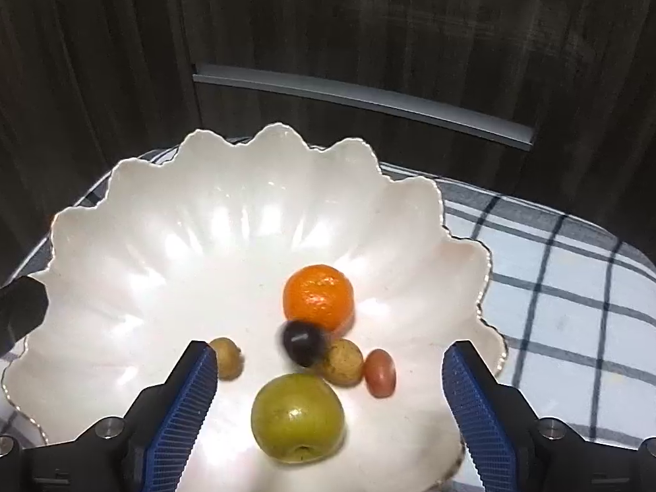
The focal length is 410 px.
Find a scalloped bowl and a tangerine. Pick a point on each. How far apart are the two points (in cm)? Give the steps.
Scalloped bowl: pixel (190, 248), depth ≈ 29.4 cm
Tangerine: pixel (318, 295), depth ≈ 23.3 cm
Difference across the image ≈ 10.1 cm
Depth difference = 29.4 − 23.3 = 6.1 cm
Straight-line distance = √(difference across the image² + depth difference²) = √(10.1² + 6.1²) = 11.8 cm
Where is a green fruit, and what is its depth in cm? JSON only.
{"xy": [297, 415], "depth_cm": 17.8}
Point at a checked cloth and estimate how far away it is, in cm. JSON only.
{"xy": [604, 355], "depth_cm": 23.8}
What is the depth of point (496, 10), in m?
0.422
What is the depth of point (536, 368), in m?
0.239
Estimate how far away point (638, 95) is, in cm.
40.6
